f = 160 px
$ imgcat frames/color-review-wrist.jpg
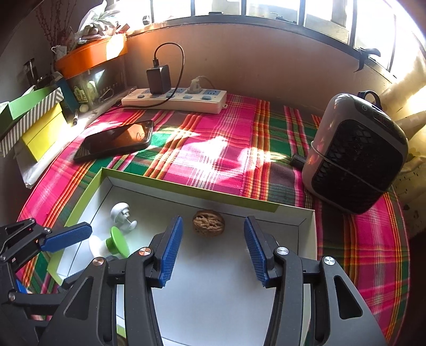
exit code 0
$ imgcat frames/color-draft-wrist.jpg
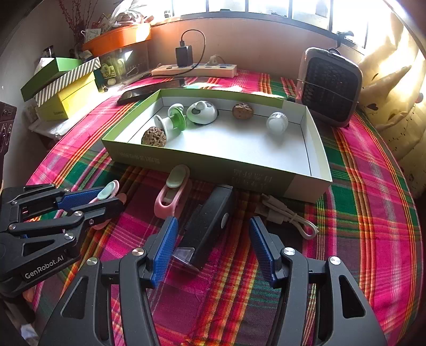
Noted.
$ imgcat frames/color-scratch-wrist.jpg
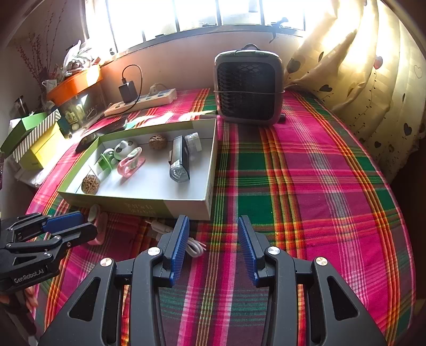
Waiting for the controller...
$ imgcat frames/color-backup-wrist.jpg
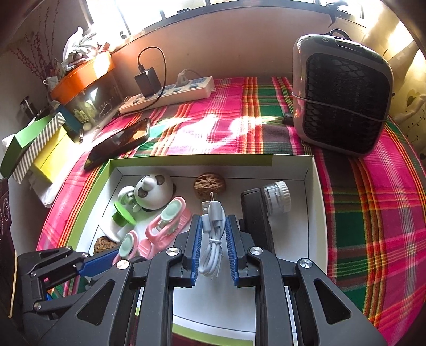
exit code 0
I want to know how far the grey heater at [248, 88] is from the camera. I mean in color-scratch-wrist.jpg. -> It's roughly 223 millimeters from the lens.
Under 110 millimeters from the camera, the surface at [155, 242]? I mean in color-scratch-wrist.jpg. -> nope
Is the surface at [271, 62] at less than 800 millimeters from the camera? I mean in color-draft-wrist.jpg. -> yep
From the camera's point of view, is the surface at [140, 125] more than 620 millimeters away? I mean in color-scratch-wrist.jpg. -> nope
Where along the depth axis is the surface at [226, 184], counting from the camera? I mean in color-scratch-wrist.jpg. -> Estimated at 191 millimeters.
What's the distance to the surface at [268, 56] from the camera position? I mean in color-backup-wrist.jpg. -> Maybe 311 millimeters.
